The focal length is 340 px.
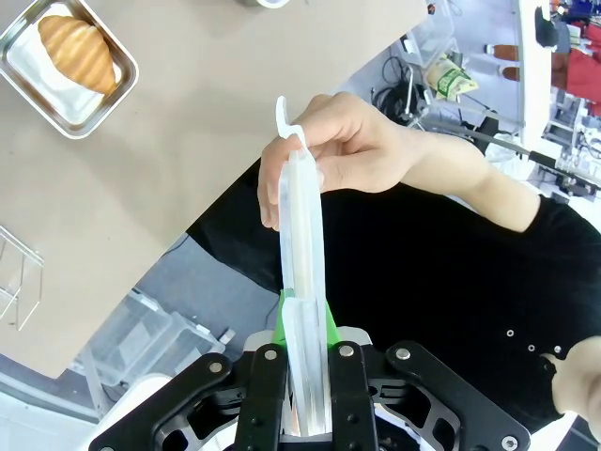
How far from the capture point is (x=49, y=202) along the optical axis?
0.39 m

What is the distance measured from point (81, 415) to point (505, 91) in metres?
3.97

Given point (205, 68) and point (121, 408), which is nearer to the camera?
point (205, 68)

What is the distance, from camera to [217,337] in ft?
6.55

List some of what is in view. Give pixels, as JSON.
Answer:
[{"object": "clear lid", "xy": [301, 235]}]

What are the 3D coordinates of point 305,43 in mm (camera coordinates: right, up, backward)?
(9, 341, -553)

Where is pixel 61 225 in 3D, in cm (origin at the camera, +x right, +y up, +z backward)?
(-35.3, 1.1, -41.9)

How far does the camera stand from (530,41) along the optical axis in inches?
49.06

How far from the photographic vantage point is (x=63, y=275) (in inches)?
17.57

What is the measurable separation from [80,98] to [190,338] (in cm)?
164.0

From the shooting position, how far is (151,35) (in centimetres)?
39.0

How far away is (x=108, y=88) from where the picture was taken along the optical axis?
363mm

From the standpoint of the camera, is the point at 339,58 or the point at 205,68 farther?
the point at 339,58

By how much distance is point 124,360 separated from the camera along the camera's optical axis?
1530 mm

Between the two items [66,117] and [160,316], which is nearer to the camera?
[66,117]

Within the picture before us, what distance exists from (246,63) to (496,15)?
266.6cm

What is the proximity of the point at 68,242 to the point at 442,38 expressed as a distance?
2.31 m

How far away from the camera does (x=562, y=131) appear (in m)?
2.74
